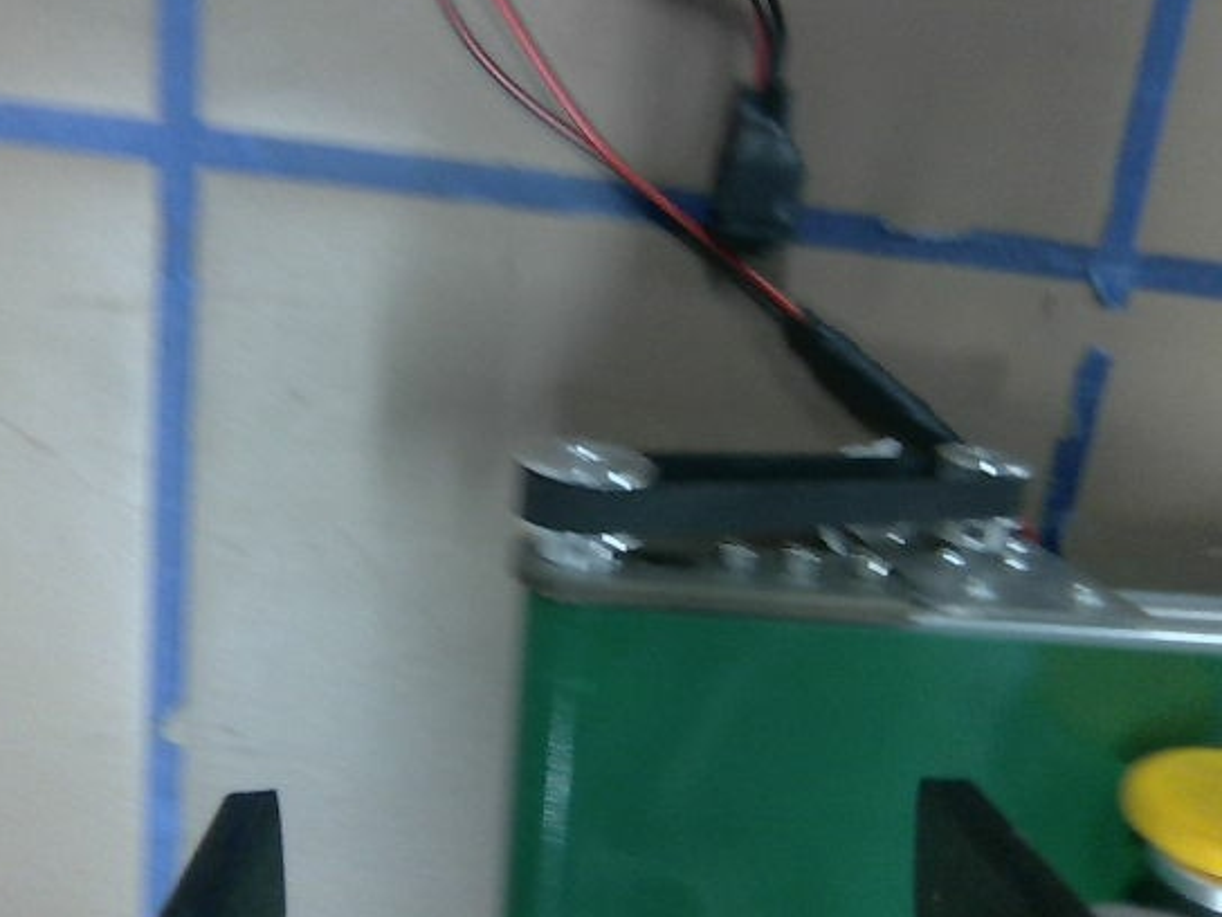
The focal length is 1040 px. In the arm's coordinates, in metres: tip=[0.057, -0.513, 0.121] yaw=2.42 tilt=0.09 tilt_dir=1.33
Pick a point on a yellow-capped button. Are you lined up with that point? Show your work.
Yellow-capped button: at (1173, 785)
Going straight down, the gripper lands at: (553, 634)
Error right in the image ≈ 0.140 m
Error up in the image ≈ -0.038 m
Image right, in the arm's axes = (cos(yaw), sin(yaw)) = (cos(2.42), sin(2.42)) = (-0.751, 0.661)
Image up, in the arm's axes = (-sin(yaw), cos(yaw)) = (-0.661, -0.751)
Move = error right × image right + error up × image up = 0.140 × (-0.751, 0.661) + (-0.038) × (-0.661, -0.751) = (-0.080, 0.121) m
New position = tip + move = (0.057, -0.513) + (-0.080, 0.121) = (-0.023, -0.392) m
Length of the move = √((-0.080)² + 0.121²) = 0.145 m
Lined up (within 0.02 m)? 0.145 ≥ 0.02, so no
